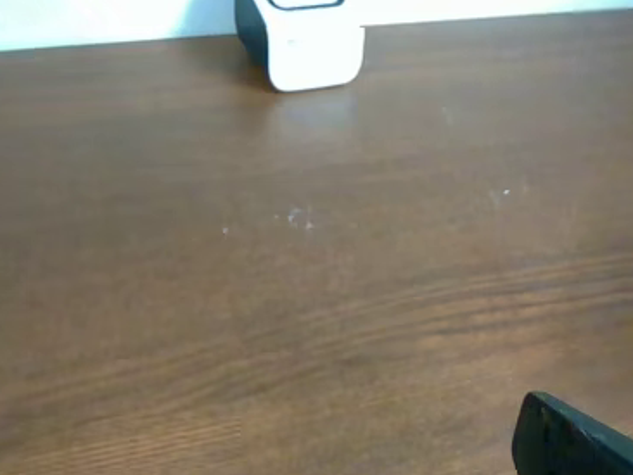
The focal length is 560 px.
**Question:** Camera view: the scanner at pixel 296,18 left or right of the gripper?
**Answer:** That's right.

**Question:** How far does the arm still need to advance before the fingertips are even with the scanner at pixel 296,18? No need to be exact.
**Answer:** Approximately 42 centimetres.

